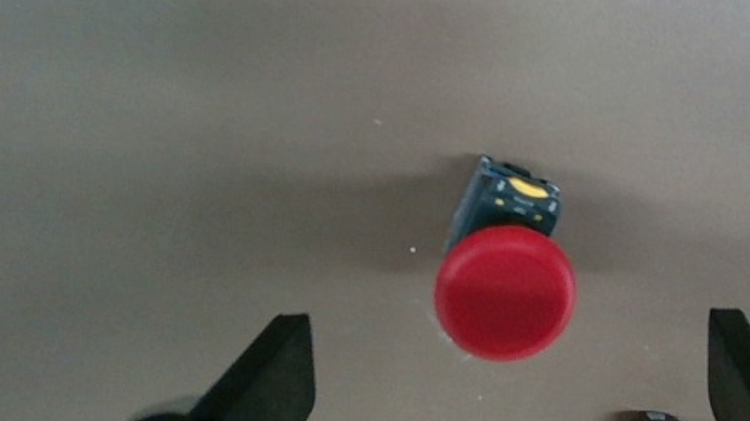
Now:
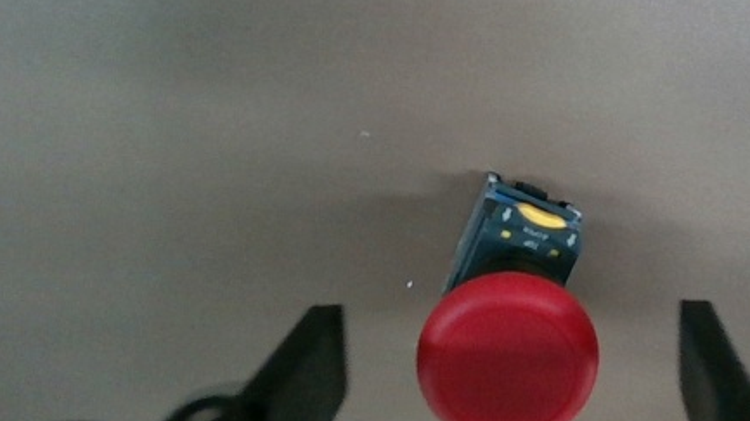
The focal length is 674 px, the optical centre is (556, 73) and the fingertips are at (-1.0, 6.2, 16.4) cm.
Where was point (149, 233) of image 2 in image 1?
[192, 206]
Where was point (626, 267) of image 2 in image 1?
[594, 233]
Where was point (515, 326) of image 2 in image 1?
[513, 265]
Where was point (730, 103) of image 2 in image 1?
[681, 98]
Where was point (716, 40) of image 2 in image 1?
[670, 47]
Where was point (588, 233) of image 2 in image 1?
[564, 204]
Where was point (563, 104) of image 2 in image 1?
[544, 99]
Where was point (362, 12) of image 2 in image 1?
[377, 20]
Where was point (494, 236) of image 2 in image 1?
[490, 203]
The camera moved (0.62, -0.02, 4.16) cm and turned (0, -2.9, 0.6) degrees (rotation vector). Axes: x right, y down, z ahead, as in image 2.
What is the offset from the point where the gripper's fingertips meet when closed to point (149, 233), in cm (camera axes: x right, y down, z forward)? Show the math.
In image 1: (192, 206)
Lens distortion: small
Corrected for the turn = (192, 206) rotated by (0, 2.9, -0.6) degrees = (236, 206)
Parallax in x = 236 - 149 = 87 px
Pixels from centre = 236 - 556 = -320 px
Depth = (focal length * move right - pixels from centre * move ahead) / parallax = (674 * 0.62 - (-320) * 4.16) / 87 = (417.88 - (-1331.2)) / 87 = 1749.08 / 87 = 20.1 cm
Right of the camera ≈ -12.3 cm
Down from the camera ≈ 4.8 cm
Offset = (right, down, depth) - fingertips = (-12.3, 4.8, 20.1) - (-1.0, 6.2, 16.4) = (-11.3, -1.4, 3.7) cm
Between the fingers? no
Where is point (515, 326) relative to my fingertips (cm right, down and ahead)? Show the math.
In image 1: (513, 265)
Lens distortion: small
Corrected for the turn = (513, 265) rotated by (0, 2.9, -0.6) degrees = (549, 265)
Parallax in y = 265 - 326 = -61 px
Pixels from centre = 265 - 73 = 192 px
Depth = (focal length * move down - pixels from centre * move ahead) / parallax = (674 * (-0.02) - 192 * 4.16) / (-61) = (-13.48 - 798.72) / (-61) = -812.2 / (-61) = 13.3 cm
Right of the camera = (x - centre x) * depth / focal length = (515 - 556) * 13.3 / 674 = -0.8 cm
Down from the camera = (y - centre y) * depth / focal length = (326 - 73) * 13.3 / 674 = 5.0 cm
Offset = (right, down, depth) - fingertips = (-0.8, 5.0, 13.3) - (-1.0, 6.2, 16.4) = (0.2, -1.2, -3.1) cm
Between the fingers? maybe
